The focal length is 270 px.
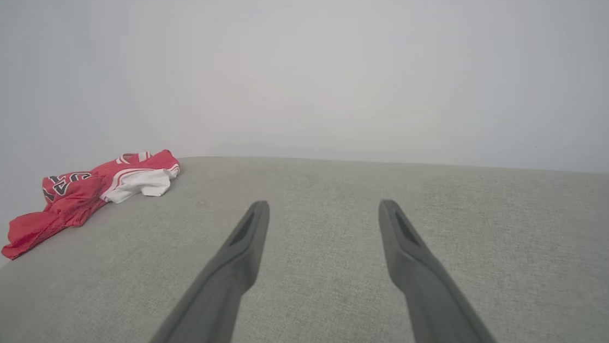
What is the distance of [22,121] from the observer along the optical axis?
2.523 ft

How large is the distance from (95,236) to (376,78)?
1.762ft

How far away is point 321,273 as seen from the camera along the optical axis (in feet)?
0.858

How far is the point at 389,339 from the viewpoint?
0.654 feet

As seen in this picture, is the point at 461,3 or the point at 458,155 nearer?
the point at 461,3

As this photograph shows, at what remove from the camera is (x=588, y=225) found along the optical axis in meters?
0.236

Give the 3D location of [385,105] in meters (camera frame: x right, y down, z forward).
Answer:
(0.159, -0.130, 0.520)

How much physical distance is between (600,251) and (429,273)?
0.260 metres

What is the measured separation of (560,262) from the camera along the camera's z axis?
21.1cm

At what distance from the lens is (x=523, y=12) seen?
36.8 centimetres

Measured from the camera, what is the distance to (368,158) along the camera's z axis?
1.940 ft

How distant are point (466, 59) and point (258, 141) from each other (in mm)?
482

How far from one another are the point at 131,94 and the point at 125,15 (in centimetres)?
22.1

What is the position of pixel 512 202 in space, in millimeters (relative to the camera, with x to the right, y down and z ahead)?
(225, 34, 281)

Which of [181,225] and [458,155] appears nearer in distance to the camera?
[181,225]

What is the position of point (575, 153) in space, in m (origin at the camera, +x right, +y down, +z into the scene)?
(0.465, -0.031, 0.429)

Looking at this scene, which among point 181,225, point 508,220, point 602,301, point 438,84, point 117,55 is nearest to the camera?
point 602,301

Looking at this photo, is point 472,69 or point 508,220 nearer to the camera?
point 508,220

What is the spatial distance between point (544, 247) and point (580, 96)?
33.1cm

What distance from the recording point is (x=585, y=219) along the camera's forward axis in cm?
24.2

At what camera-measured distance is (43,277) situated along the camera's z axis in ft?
1.227

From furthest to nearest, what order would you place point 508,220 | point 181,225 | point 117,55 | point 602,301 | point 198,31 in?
point 117,55, point 198,31, point 181,225, point 508,220, point 602,301

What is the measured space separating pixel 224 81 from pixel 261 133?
14.9 centimetres
